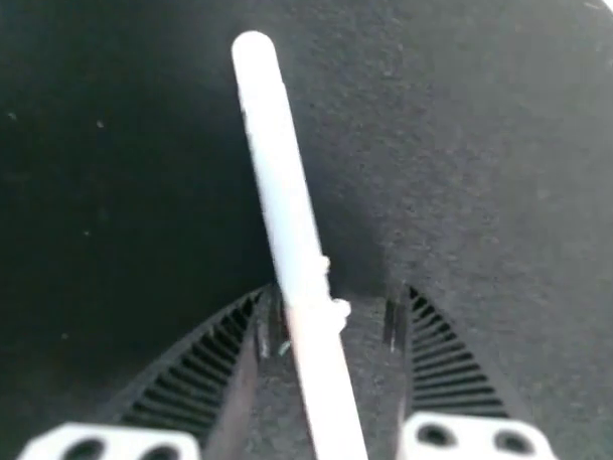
The distance between the lens and the white pen near (286, 230) is 134 mm.
Relative to the camera, pixel (324, 183) sits at a depth of 161 mm.
Pixel (310, 36) has a depth from the camera of 164 mm.
The range from the camera to pixel (605, 163) is 198 mm.
Between pixel (605, 163) and the white pen near (286, 230), the distance is 151 mm.
Pixel (448, 431) lies at roughly 79 mm from the camera.
